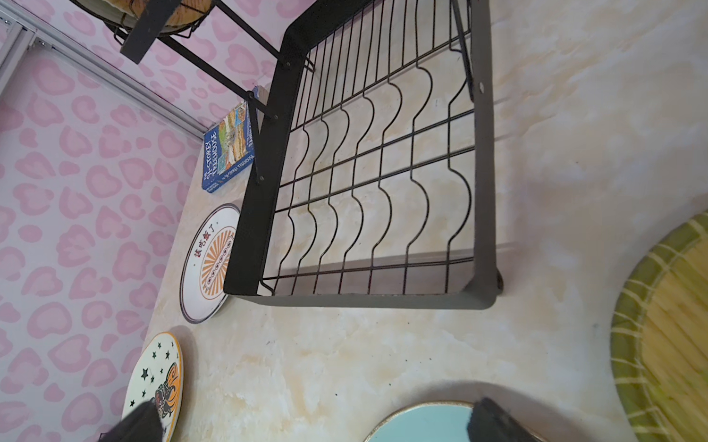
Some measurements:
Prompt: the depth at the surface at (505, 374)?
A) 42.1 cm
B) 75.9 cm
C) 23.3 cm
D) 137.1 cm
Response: C) 23.3 cm

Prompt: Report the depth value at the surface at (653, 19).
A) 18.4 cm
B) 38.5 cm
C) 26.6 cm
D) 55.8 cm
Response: C) 26.6 cm

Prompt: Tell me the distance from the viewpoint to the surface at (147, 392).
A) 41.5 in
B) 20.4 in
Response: B) 20.4 in

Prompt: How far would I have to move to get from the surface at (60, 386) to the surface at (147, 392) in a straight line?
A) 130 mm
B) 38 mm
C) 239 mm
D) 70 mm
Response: C) 239 mm

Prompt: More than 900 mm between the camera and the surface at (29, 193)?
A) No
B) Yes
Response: A) No

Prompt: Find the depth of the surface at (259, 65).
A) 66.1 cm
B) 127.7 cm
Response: A) 66.1 cm

